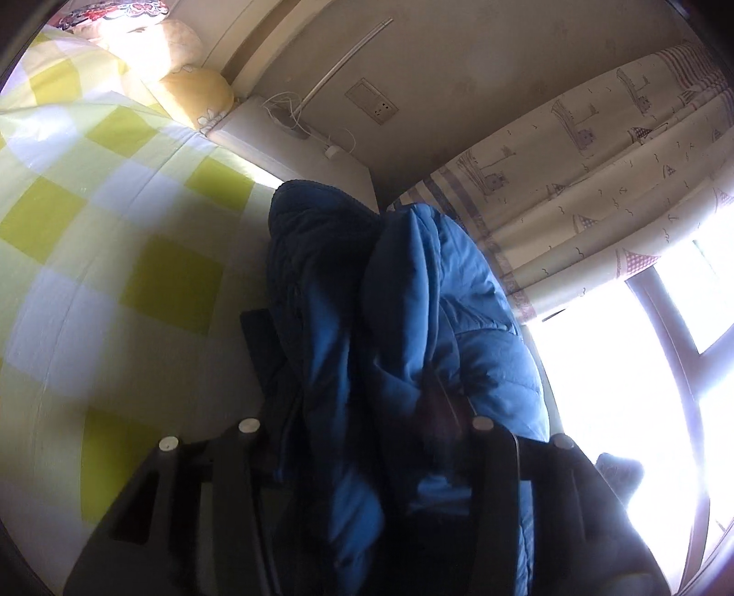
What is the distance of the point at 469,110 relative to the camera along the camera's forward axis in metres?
0.797

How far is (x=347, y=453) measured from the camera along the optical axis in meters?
0.086

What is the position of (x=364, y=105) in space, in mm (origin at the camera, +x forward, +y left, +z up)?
(783, 5, 655)

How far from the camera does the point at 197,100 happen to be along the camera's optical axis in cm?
46.0

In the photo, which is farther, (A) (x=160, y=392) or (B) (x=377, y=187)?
(B) (x=377, y=187)

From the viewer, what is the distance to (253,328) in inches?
6.20

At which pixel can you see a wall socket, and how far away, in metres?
(371, 103), 0.779 metres

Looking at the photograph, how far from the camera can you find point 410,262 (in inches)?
4.17

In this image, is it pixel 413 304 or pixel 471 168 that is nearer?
pixel 413 304

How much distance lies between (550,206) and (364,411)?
2.359 ft

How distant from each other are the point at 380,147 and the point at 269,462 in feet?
3.426

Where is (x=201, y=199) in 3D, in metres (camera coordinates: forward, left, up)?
(0.182, 0.127, 0.079)

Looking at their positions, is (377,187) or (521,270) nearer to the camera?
(521,270)

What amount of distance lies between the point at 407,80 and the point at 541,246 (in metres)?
0.679

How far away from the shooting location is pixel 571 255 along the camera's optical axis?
0.461m

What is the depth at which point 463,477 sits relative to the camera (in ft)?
0.246

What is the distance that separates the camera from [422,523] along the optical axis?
73 millimetres

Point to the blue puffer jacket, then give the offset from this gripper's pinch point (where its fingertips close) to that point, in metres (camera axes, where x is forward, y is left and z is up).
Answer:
(413, 284), offset (-0.027, -0.017, 0.041)

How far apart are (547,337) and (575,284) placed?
20.29 inches
